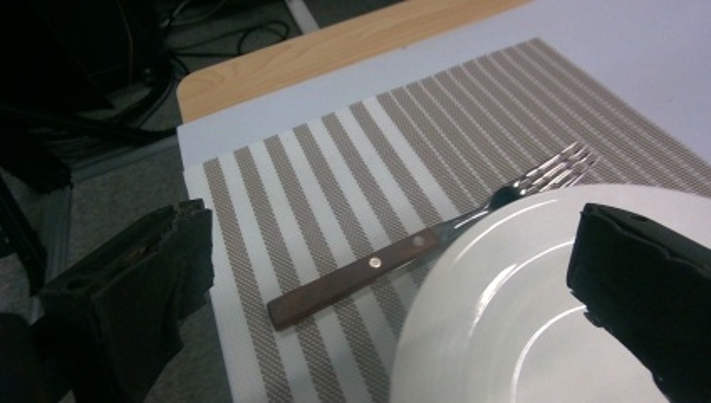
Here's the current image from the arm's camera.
Depth comparison between the fork at (418,247) and point (430,326): which is farther?
The fork at (418,247)
Depth comparison between point (119,375) and point (441,360): which is farther?
Point (441,360)
Depth comparison between point (56,34) and point (513,336): which is farther?
Point (56,34)
Depth comparison between point (532,155) and point (126,62): which is farther?
Point (126,62)
How far off is the fork at (418,247) from point (430,326)?
0.054 m
how far is point (56,34) from point (513,336) in real life
1.258 m
Quick check: how far is point (119,375) from point (532,155)?
0.241 m
